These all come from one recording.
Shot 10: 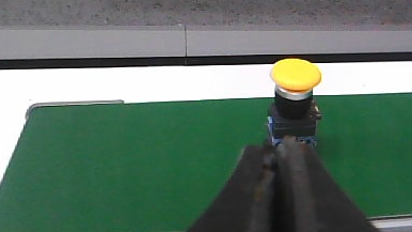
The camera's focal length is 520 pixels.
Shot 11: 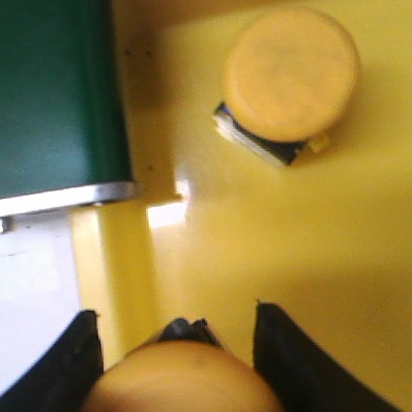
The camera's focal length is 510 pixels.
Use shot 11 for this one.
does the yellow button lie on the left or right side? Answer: right
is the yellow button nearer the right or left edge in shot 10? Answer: right
